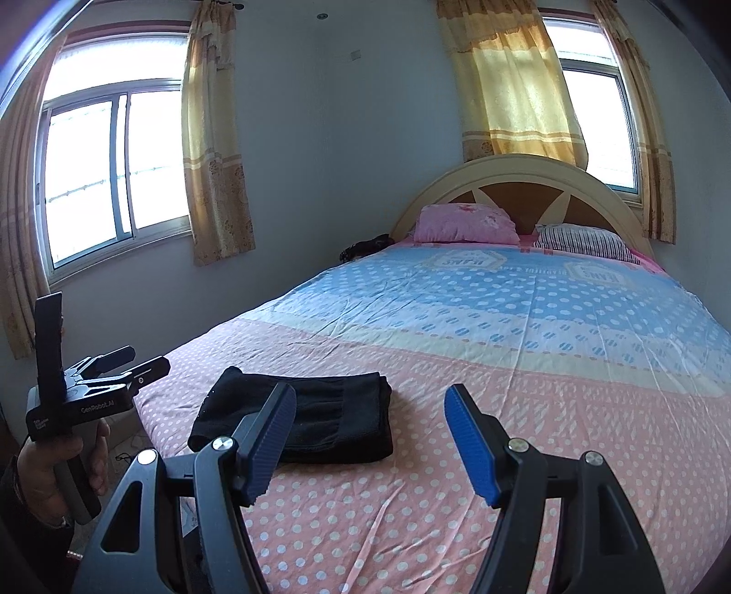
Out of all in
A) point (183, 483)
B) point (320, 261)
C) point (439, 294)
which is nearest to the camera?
point (183, 483)

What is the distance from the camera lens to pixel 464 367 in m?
0.455

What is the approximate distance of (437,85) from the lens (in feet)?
4.812

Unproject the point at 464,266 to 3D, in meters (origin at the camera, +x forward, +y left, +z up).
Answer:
(1.032, -0.372, 0.185)

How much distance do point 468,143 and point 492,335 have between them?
161.3 centimetres

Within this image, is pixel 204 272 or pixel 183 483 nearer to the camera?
pixel 183 483

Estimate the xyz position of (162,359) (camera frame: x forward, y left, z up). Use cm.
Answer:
(20.3, 18.8, -4.1)

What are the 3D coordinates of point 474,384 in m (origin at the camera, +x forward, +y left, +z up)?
(0.409, -0.166, -0.110)

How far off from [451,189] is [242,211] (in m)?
1.355

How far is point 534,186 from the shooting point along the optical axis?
140.3 centimetres

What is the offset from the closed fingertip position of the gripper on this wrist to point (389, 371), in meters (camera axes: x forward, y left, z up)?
(0.345, -0.035, -0.061)

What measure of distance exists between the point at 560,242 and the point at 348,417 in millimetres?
1445

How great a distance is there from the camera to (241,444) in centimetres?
7.3

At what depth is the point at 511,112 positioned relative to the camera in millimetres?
1292

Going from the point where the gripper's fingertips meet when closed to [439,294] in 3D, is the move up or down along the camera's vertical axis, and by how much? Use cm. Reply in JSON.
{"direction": "up", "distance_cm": 9.5}

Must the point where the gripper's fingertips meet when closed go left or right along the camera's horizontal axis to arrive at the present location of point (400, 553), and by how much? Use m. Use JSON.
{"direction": "right", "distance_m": 0.029}

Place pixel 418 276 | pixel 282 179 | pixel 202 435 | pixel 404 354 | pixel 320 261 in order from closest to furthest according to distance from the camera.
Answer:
pixel 202 435 → pixel 404 354 → pixel 418 276 → pixel 282 179 → pixel 320 261

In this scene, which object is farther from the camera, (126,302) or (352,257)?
(352,257)

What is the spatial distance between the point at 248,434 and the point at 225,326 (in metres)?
0.787

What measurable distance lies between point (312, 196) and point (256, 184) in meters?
0.524

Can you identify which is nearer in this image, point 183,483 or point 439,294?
point 183,483

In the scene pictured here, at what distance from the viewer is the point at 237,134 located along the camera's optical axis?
1334mm

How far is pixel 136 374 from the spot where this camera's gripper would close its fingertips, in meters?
0.199

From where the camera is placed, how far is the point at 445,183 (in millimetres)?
1729

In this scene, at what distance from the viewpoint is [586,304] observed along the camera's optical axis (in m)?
0.597

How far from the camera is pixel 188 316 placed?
131.3 centimetres

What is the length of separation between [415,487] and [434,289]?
635mm
